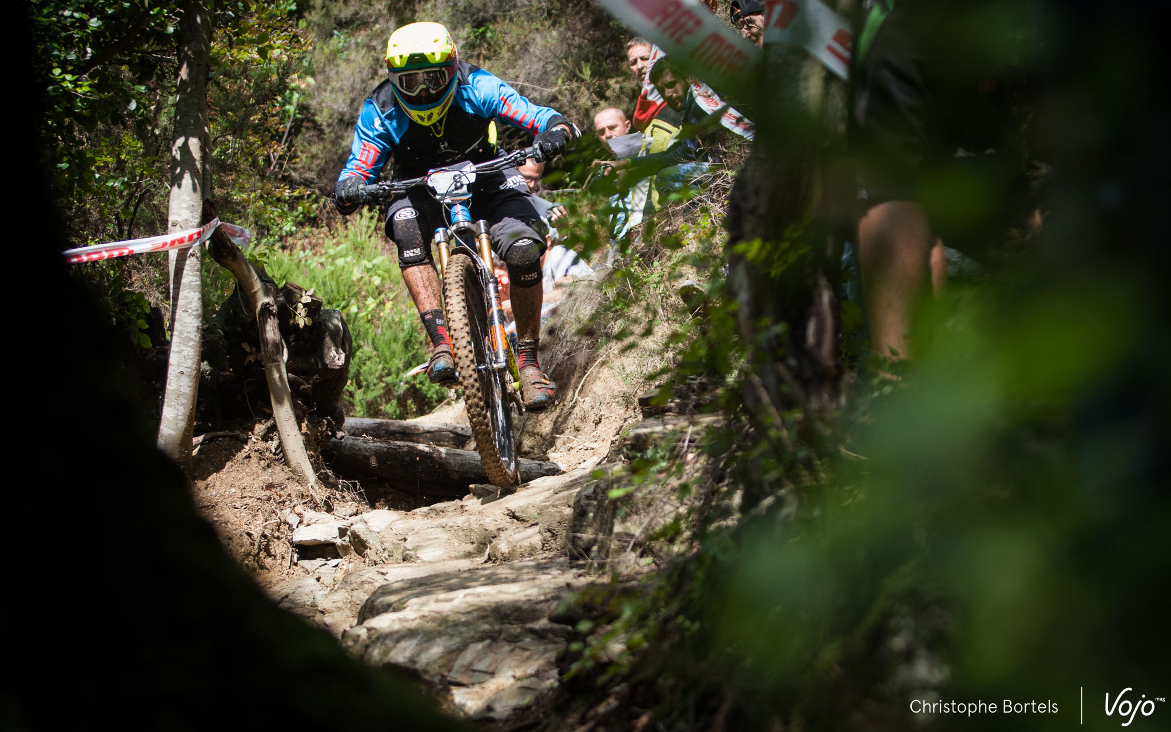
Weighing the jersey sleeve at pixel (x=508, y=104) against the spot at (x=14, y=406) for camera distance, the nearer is the spot at (x=14, y=406).
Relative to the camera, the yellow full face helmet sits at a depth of 10.1 ft.
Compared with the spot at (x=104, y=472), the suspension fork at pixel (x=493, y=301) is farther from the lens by 6.2 ft.
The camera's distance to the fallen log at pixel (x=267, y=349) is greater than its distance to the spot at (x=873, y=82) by 5.6 ft.
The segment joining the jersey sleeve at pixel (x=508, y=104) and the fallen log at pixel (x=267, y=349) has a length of 3.6 ft.
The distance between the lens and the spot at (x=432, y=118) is 10.5 ft.
